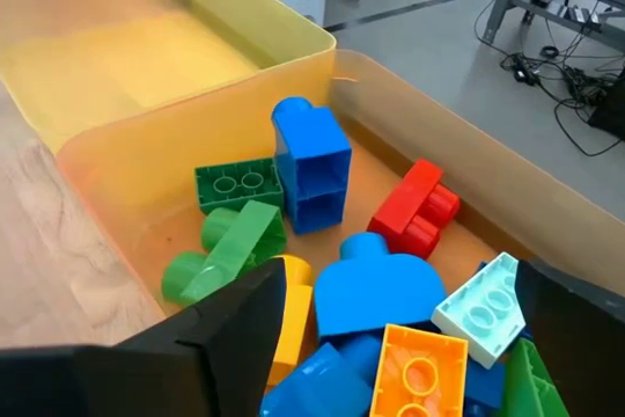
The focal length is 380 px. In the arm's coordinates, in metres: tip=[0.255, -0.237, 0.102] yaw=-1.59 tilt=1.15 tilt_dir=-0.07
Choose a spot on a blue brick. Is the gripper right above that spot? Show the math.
Blue brick: pixel (314, 150)
Where the gripper would land: (380, 348)
Gap right in the image ≈ -0.036 m
Gap up in the image ≈ 0.094 m
Image right, in the arm's axes = (cos(yaw), sin(yaw)) = (cos(-1.59), sin(-1.59)) = (-0.019, -1.000)
Image up, in the arm's axes = (-sin(yaw), cos(yaw)) = (1.000, -0.019)
Move = gap right × image right + gap up × image up = -0.036 × (-0.019, -1.000) + 0.094 × (1.000, -0.019) = (0.095, 0.034) m
Target = tip + move = (0.255, -0.237) + (0.095, 0.034) = (0.350, -0.203) m
Length of the move = √(0.095² + 0.034²) = 0.101 m
Lined up (within 0.02 m)? 0.101 ≥ 0.02, so no
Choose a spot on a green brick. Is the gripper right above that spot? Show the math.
Green brick: pixel (244, 238)
Where the gripper would land: (380, 348)
Gap right in the image ≈ -0.066 m
Gap up in the image ≈ 0.059 m
Image right, in the arm's axes = (cos(yaw), sin(yaw)) = (cos(-1.59), sin(-1.59)) = (-0.019, -1.000)
Image up, in the arm's axes = (-sin(yaw), cos(yaw)) = (1.000, -0.019)
Move = gap right × image right + gap up × image up = -0.066 × (-0.019, -1.000) + 0.059 × (1.000, -0.019) = (0.060, 0.065) m
Target = tip + move = (0.255, -0.237) + (0.060, 0.065) = (0.315, -0.172) m
Length of the move = √(0.060² + 0.065²) = 0.088 m
Lined up (within 0.02 m)? 0.088 ≥ 0.02, so no
